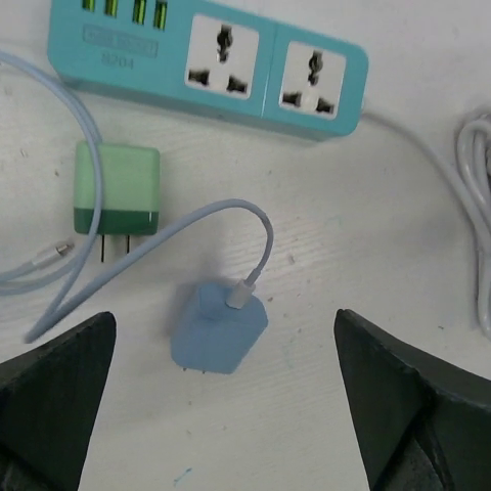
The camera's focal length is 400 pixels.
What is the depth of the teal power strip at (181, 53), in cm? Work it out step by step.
True span ≈ 15.6 cm
Endpoints: (50, 26), (364, 91)
Span in the image = sqrt((364 - 50)^2 + (91 - 26)^2) = 321 px
Distance from the camera = focal length * true span / span in the image = 400 * 15.6 / 321 = 19.4 cm
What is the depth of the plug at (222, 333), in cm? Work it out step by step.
True span ≈ 4.4 cm
Endpoints: (183, 314), (251, 348)
Span in the image = sqrt((251 - 183)^2 + (348 - 314)^2) = 76 px
Distance from the camera = focal length * true span / span in the image = 400 * 4.4 / 76 = 23.2 cm
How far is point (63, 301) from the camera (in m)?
0.224
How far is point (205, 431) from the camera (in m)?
0.263
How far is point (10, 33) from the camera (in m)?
0.194
